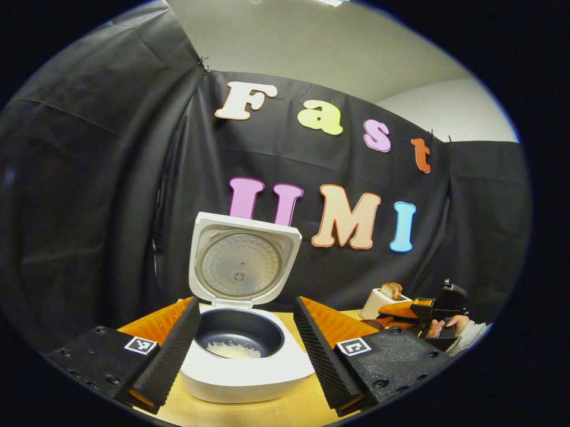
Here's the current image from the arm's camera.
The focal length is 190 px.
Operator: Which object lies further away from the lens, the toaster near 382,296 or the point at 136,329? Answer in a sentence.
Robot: The toaster near 382,296 is the farther one.
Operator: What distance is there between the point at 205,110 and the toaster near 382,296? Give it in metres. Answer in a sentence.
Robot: It comes to 1.218 metres.
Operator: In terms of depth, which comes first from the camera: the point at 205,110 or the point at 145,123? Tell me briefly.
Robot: the point at 145,123
